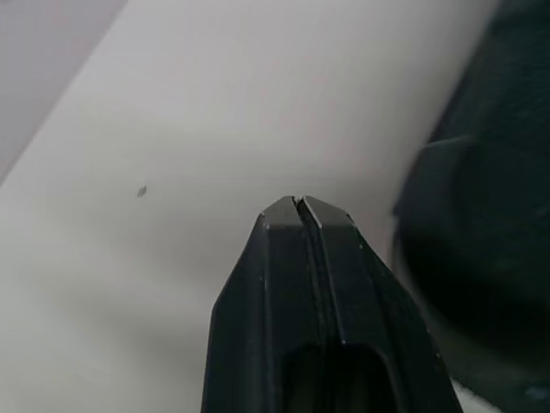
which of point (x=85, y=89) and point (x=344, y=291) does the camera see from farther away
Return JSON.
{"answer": "point (x=85, y=89)"}
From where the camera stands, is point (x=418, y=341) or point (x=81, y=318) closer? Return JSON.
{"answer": "point (x=418, y=341)"}
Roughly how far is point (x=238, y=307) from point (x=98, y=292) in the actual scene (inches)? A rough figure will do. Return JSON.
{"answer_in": 3}
